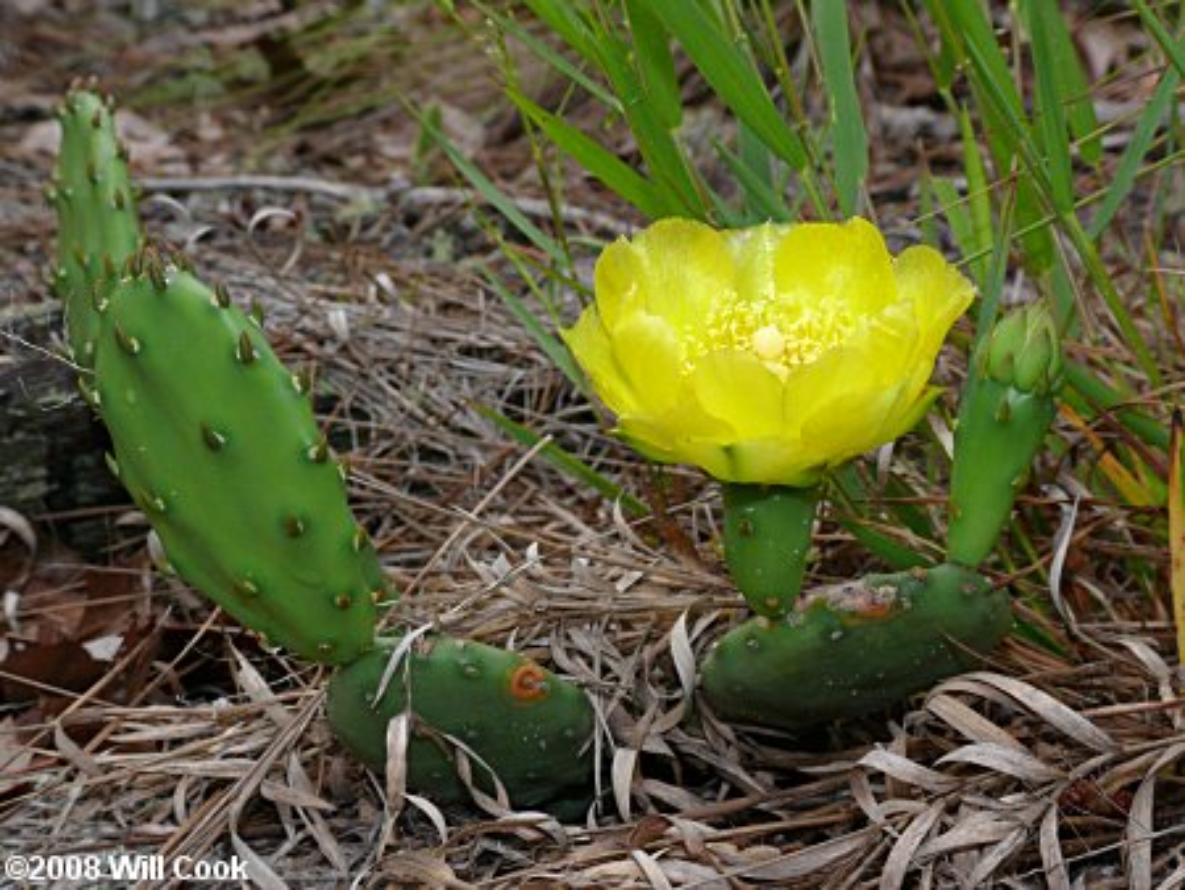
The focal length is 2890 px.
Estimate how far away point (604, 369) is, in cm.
55.3
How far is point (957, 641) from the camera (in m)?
0.56
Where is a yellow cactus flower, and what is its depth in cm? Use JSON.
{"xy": [764, 346], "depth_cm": 55.4}
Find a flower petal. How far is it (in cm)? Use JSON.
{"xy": [833, 267], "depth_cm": 57.6}
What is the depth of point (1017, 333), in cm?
55.0
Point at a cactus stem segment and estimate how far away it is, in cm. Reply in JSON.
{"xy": [854, 646], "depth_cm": 56.0}
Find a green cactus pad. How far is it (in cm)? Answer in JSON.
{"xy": [233, 464], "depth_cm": 55.0}
